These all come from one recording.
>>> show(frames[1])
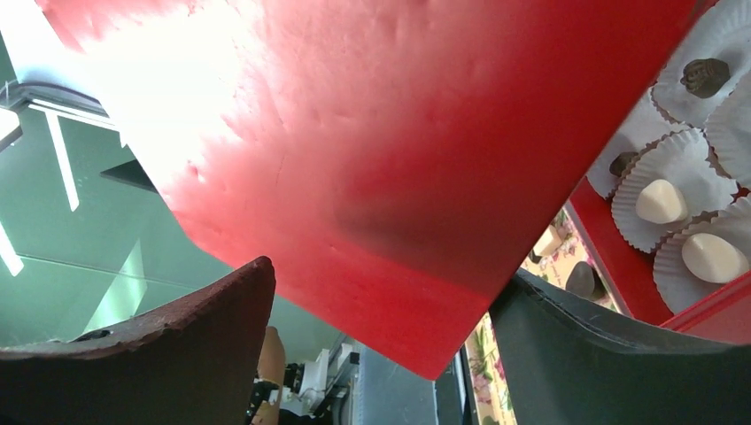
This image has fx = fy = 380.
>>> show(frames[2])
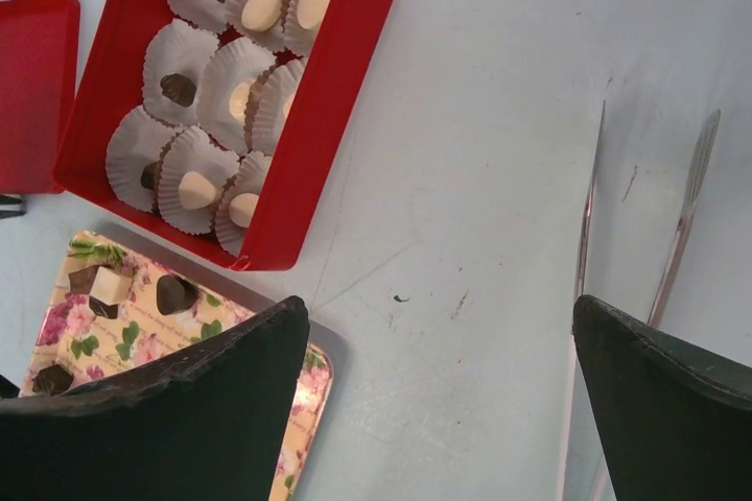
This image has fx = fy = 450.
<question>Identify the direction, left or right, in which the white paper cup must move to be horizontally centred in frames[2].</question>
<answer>Right.</answer>
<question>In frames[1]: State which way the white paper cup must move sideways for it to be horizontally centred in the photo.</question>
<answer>Left.</answer>
